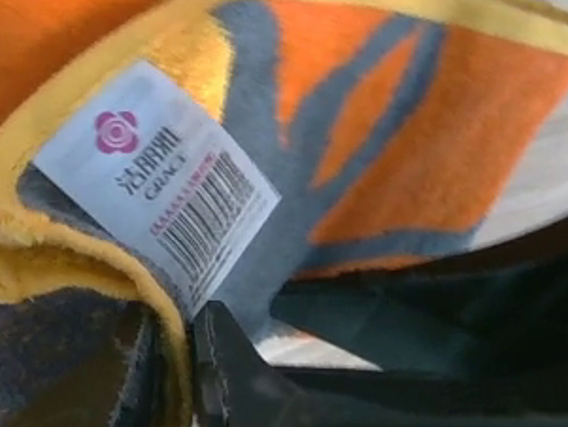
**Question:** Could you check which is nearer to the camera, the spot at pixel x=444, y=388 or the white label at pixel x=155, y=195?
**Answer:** Going with the white label at pixel x=155, y=195.

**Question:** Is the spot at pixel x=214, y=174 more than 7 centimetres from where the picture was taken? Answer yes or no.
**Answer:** Yes

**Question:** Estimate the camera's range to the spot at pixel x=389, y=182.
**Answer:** 24.3 centimetres or so.

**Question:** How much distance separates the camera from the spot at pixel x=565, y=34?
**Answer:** That's 24.4 centimetres.

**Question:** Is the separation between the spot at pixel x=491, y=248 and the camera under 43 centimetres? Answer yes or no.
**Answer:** Yes

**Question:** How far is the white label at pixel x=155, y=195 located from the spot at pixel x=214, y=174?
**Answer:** It's about 1.8 centimetres.

